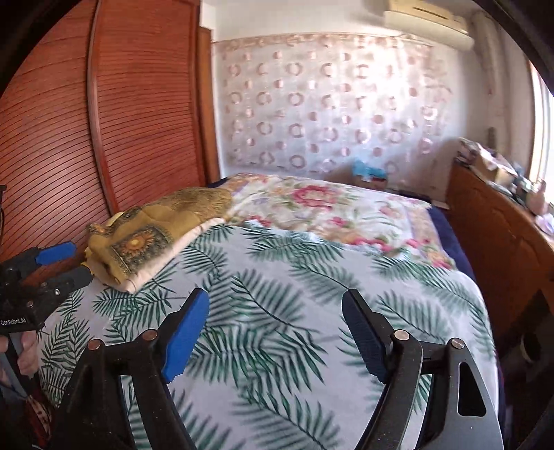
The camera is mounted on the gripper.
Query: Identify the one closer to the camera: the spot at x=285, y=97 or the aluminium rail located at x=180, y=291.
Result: no aluminium rail visible
Query: Point to a bed, then give the depth in cm.
Result: x=254, y=271, 31.9 cm
